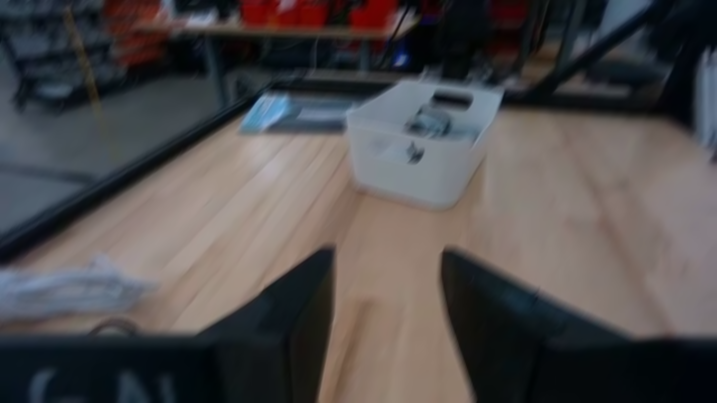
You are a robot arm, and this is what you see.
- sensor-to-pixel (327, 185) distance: 16.9 in
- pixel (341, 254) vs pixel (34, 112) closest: Pixel (341, 254)
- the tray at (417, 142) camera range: 14.0 in
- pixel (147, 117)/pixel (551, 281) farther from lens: Pixel (147, 117)
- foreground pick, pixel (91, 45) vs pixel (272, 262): Pixel (272, 262)
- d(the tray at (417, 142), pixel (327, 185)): 5.0 in
